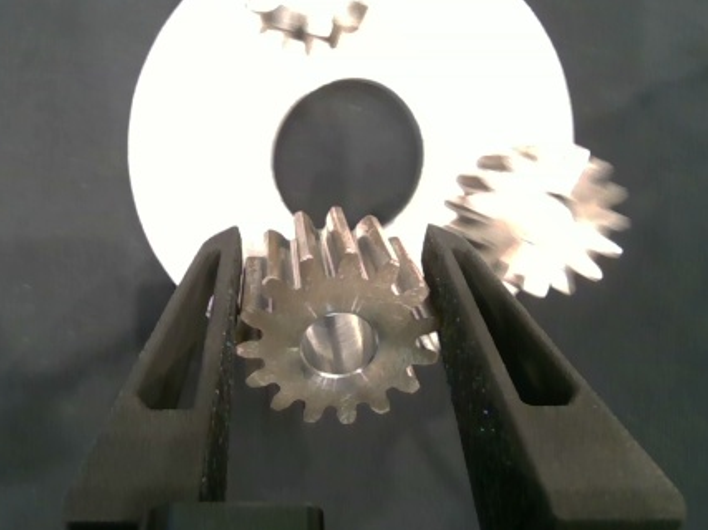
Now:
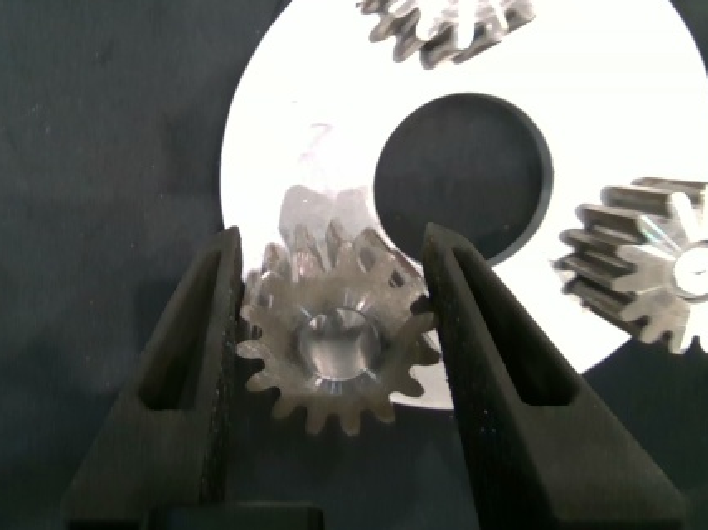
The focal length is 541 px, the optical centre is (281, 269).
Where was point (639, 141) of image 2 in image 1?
[502, 114]
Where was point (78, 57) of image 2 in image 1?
[1, 63]
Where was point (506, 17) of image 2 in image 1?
[353, 7]
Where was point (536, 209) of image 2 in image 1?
[416, 178]
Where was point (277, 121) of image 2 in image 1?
[179, 111]
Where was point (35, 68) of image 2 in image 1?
out of view
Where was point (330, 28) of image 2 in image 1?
[220, 27]
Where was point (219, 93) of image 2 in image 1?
[128, 89]
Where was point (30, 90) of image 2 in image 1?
out of view
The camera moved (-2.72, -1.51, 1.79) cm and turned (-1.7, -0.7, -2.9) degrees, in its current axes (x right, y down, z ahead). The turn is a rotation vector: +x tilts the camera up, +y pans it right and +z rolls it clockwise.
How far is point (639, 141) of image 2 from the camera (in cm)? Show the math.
Same point in image 1: (502, 114)
Lens distortion: small
Corrected for the turn = (502, 114) rotated by (1.7, 0.7, 2.9) degrees = (520, 107)
Shift in x = 520 − 639 = -119 px
Pixels from centre = 520 − 281 = 239 px
Depth = (focal length × move right − pixels from centre × move ahead) / shift = (541 × (-2.72) − 239 × 1.79) / (-119) = (-1471.52 − 427.81) / (-119) = -1899.33 / (-119) = 16.0 cm
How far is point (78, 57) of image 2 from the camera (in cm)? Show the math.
Same point in image 1: (1, 63)
Lens distortion: small
Corrected for the turn = (1, 63) rotated by (1.7, 0.7, 2.9) degrees = (17, 32)
Shift in x = 17 − 78 = -61 px
Pixels from centre = 17 − 281 = -264 px
Depth = (focal length × move right − pixels from centre × move ahead) / shift = (541 × (-2.72) − (-264) × 1.79) / (-61) = (-1471.52 − (-472.56)) / (-61) = -998.96 / (-61) = 16.4 cm
